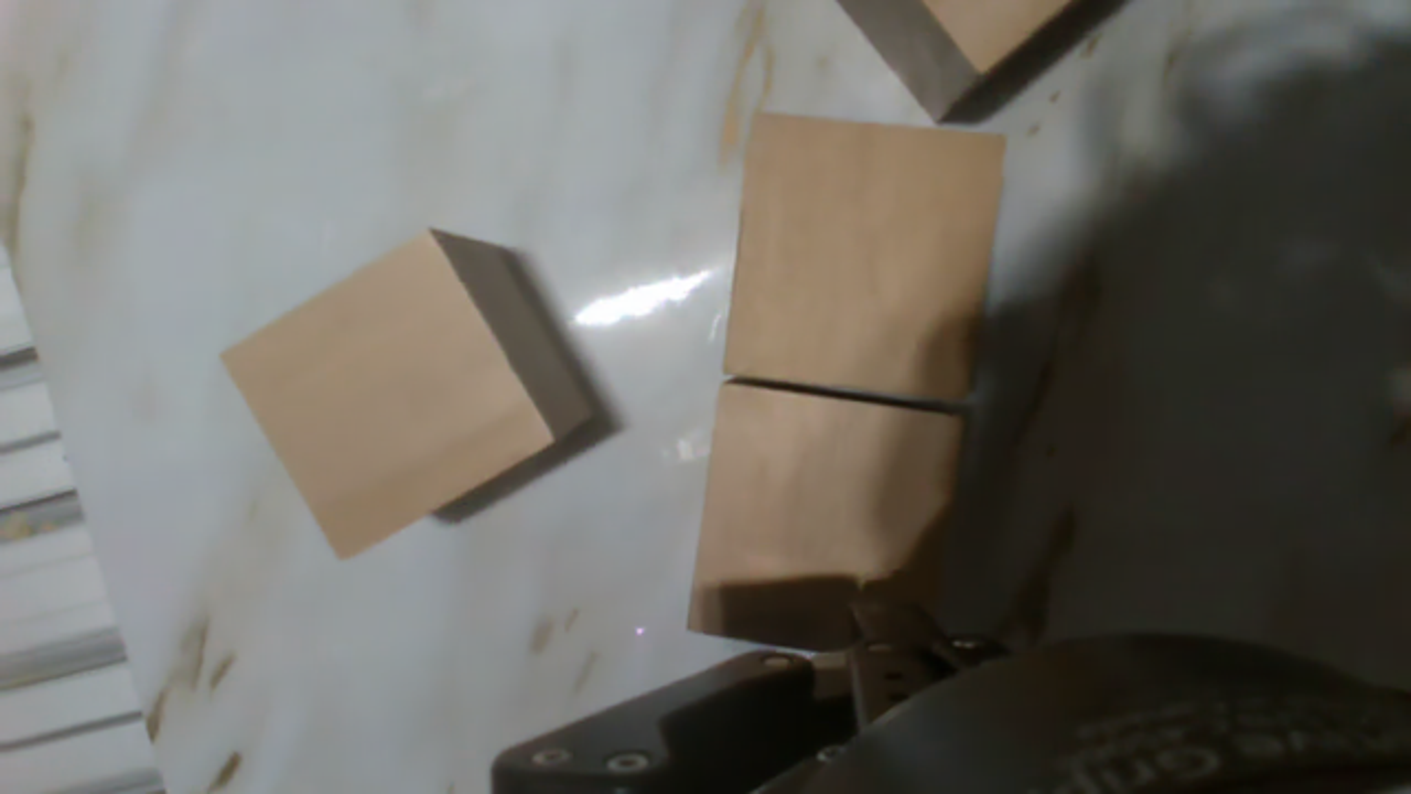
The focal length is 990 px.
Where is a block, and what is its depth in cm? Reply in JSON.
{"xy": [869, 212], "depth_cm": 22.8}
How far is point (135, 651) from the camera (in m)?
0.308
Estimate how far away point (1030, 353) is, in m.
0.286
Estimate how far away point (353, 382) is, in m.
0.238
